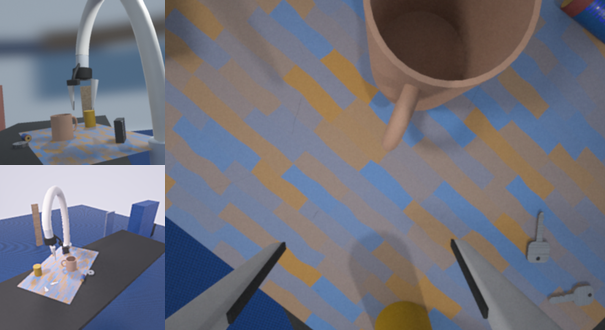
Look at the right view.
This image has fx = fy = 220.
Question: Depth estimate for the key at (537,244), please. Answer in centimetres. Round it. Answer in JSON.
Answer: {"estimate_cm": 20}

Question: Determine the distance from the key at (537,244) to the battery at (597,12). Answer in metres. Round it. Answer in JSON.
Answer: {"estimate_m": 0.19}

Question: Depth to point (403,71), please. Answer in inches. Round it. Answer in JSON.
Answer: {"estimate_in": 4}

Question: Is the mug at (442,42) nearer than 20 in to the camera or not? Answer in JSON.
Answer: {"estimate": true}

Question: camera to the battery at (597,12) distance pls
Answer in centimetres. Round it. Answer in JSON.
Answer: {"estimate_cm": 16}

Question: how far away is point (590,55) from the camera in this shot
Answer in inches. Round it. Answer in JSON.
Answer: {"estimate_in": 7}

